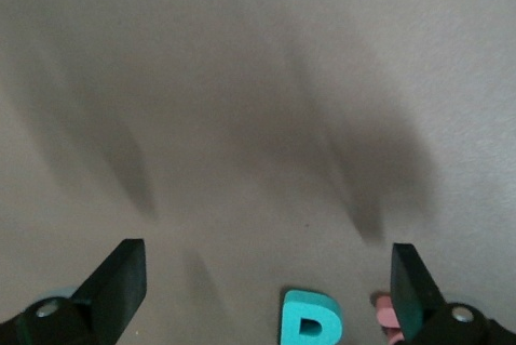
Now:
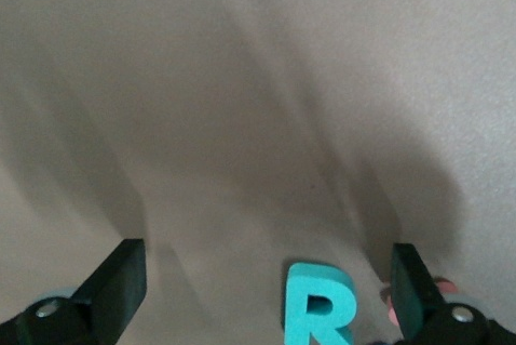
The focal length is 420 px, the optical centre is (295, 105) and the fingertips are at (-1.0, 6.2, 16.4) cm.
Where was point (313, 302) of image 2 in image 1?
[304, 325]
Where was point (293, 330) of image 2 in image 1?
out of view
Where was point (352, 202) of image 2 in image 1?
[342, 223]
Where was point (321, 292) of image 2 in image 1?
[312, 316]
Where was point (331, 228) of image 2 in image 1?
[322, 261]
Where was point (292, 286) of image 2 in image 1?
[287, 310]
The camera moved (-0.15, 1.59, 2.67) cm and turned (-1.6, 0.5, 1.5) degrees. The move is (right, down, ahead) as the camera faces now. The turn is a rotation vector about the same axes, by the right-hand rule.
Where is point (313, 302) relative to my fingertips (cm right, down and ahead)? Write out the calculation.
Same point in image 1: (304, 325)
Lens distortion: small
Corrected for the turn = (304, 325) rotated by (1.6, -0.5, -1.5) degrees = (306, 310)
Parallax in y = 310 - 302 = 8 px, too small to triangulate
Depth by eye ≈ 15.5 cm
Right of the camera = (x - centre x) · depth / focal length = (313 - 295) · 15.5 / 420 = 0.7 cm
Down from the camera = (y - centre y) · depth / focal length = (302 - 105) · 15.5 / 420 = 7.3 cm
From the fingertips = (right, down, depth) - fingertips = (0.7, 7.3, 15.5) - (-1.0, 6.2, 16.4) = (1.7, 1.1, -0.9) cm
Between the fingers? maybe
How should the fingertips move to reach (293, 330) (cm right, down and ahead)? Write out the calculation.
Same point in image 1: out of view, so can't triangulate
Depth by eye ≈ 15.4 cm
Right of the camera = (x - centre x) · depth / focal length = (293 - 295) · 15.4 / 420 = -0.1 cm
Down from the camera = (y - centre y) · depth / focal length = (330 - 105) · 15.4 / 420 = 8.2 cm
From the fingertips = (right, down, depth) - fingertips = (-0.1, 8.2, 15.4) - (-1.0, 6.2, 16.4) = (0.9, 2.0, -1.0) cm
Between the fingers? no
